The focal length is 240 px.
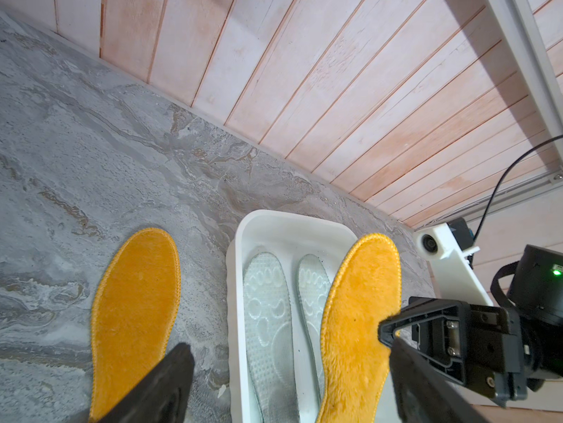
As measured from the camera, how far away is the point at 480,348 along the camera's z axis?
0.622ft

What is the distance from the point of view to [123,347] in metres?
0.233

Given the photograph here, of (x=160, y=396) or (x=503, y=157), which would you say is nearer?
(x=160, y=396)

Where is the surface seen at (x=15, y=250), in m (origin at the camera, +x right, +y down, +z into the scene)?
(-0.244, 0.034, 0.228)

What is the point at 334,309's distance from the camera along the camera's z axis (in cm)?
19.7

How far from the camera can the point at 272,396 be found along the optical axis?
28.2 centimetres

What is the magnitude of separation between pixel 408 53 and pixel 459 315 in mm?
360

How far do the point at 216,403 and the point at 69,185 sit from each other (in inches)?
10.93

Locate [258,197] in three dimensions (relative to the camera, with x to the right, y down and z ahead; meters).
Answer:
(-0.039, -0.022, 0.417)

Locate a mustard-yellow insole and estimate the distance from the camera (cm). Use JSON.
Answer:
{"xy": [359, 311], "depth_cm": 20.3}

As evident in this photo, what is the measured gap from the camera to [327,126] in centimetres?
46.9

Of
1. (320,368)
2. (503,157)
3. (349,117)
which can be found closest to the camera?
(320,368)

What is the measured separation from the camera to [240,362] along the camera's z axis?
22.6 cm

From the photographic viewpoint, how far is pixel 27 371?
0.660ft

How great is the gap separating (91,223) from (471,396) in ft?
2.749

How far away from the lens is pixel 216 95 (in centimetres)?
42.1

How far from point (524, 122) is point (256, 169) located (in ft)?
1.773

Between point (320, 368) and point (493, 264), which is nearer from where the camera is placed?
point (320, 368)
